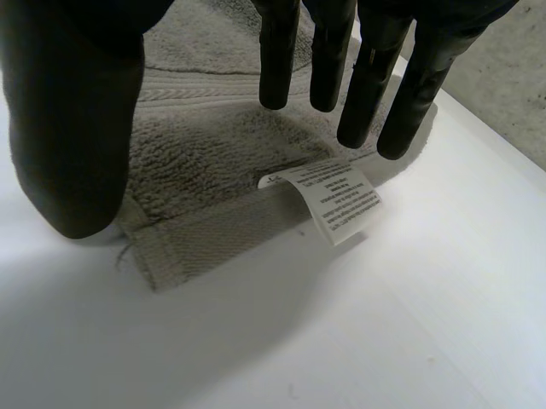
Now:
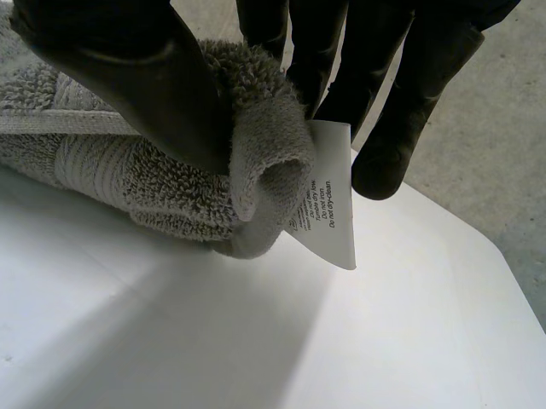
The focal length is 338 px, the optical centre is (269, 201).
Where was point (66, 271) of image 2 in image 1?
[380, 310]
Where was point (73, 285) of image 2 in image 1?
[393, 333]
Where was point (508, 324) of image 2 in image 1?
out of view
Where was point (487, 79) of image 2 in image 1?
out of view
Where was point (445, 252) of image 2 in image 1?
out of view
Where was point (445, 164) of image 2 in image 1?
out of view
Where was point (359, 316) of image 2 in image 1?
out of view
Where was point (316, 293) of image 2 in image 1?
out of view
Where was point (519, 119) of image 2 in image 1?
out of view
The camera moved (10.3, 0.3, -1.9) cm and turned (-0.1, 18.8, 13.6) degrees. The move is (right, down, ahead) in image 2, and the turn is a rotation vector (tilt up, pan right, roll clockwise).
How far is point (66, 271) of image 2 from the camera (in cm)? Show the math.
Match in image 1: (380, 310)
Lens distortion: small
Without the rotation = (380, 310) rotated by (0.1, -18.8, -13.6) degrees = (287, 288)
Disparity in x = 287 − 66 = 221 px
Pixels from centre = 287 − 269 = 18 px
Depth = (focal length × move right − pixels from centre × move ahead) / disparity = (338 × 10.3 − 18 × (-1.9)) / 221 = (3481.4 − (-34.2)) / 221 = 3515.6 / 221 = 15.9 cm
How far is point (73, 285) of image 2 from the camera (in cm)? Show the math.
Match in image 1: (393, 333)
Lens distortion: small
Without the rotation = (393, 333) rotated by (0.1, -18.8, -13.6) degrees = (303, 305)
Disparity in x = 303 − 73 = 230 px
Pixels from centre = 303 − 269 = 34 px
Depth = (focal length × move right − pixels from centre × move ahead) / disparity = (338 × 10.3 − 34 × (-1.9)) / 230 = (3481.4 − (-64.6)) / 230 = 3546 / 230 = 15.4 cm
